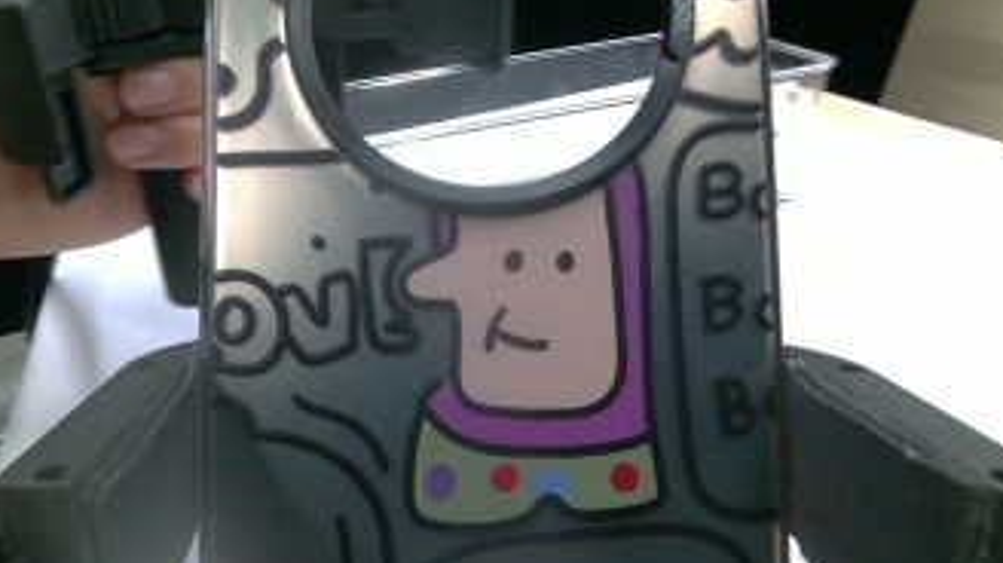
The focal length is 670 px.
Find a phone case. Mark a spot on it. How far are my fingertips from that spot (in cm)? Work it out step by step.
Where the fingertips would meet: pixel (476, 387), depth ≈ 11.2 cm
Phone case: pixel (493, 536), depth ≈ 7.8 cm
Forward = object depth − fingertip depth = 7.8 − 11.2 = -3.4 cm
Right of the fingertips ≈ -0.1 cm
Down from the fingertips ≈ 1.5 cm
Distance = √(forward² + right² + down²) = √((-3.4)² + (-0.1)² + 1.5²) = 3.7 cm
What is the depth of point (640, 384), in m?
0.078
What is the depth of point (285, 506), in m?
0.082
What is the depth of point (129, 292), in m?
0.344
